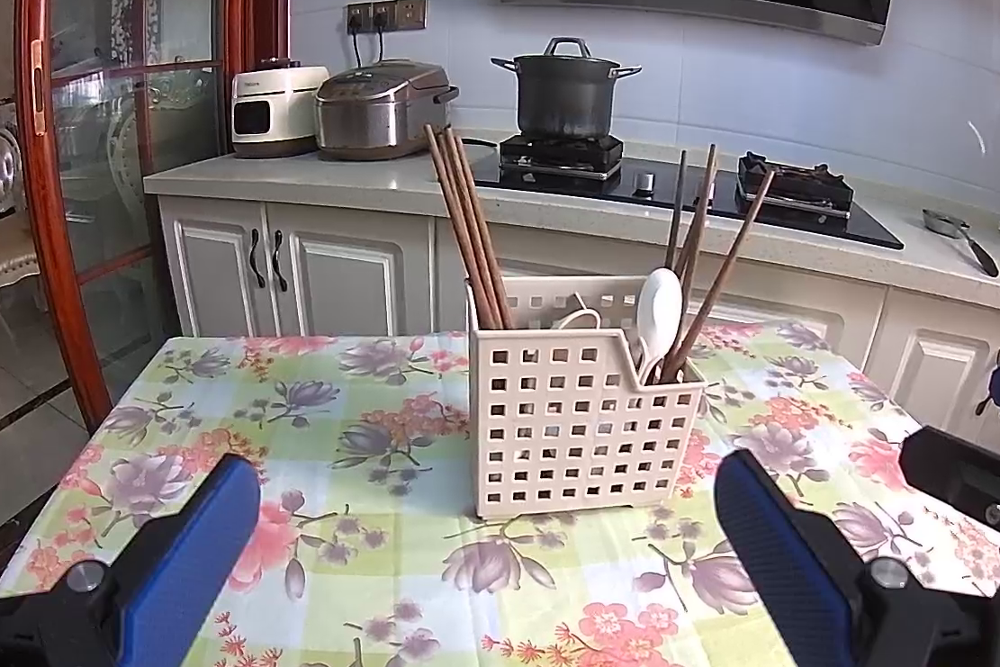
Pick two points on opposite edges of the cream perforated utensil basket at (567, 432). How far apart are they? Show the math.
Actual size ≈ 15.9 cm
Edges: (583, 276), (592, 506)
Size in pixels = √((592 − 583)² + (506 − 276)²) = 230 px
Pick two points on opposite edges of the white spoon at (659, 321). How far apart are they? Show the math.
Actual size ≈ 6.1 cm
Edges: (659, 268), (659, 361)
Size in pixels = 361 − 268 = 93 px
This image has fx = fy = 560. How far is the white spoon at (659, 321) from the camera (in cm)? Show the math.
Distance from the camera = focal length × actual size ÷ size in pixels = 560 × 6.1 ÷ 93 = 36.7 cm
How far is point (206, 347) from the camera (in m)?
0.568
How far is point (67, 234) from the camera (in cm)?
105.0
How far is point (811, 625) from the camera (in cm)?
6.3
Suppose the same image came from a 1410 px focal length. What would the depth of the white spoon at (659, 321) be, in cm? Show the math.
Distance from the camera = focal length × actual size ÷ size in pixels = 1410 × 6.1 ÷ 93 = 92.5 cm
